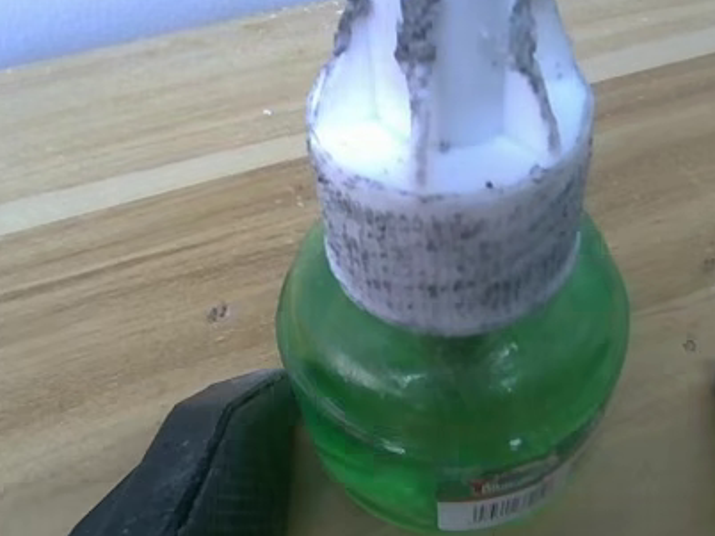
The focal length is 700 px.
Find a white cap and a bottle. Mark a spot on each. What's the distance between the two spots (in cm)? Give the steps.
White cap: at (452, 100), depth ≈ 5.4 cm
Bottle: at (452, 312), depth ≈ 6.5 cm
Gap in the image plane ≈ 1.6 cm
Depth gap = 6.5 - 5.4 = 1.1 cm
Distance = √(gap in the image plane² + depth gap²) = √(1.6² + 1.1²) = 1.9 cm
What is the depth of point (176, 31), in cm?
16.9
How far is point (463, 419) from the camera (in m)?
0.075
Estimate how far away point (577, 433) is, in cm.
8.3
